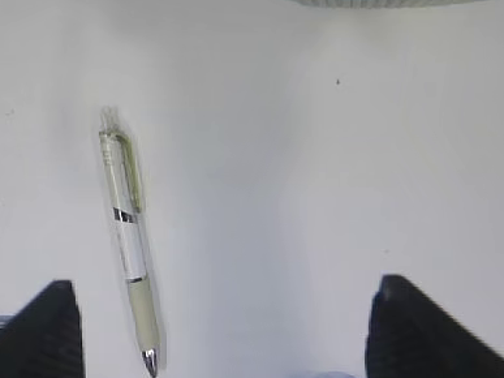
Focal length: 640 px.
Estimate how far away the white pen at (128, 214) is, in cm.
35.6
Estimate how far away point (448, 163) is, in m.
0.330
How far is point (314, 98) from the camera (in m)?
0.341
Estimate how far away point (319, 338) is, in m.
0.343
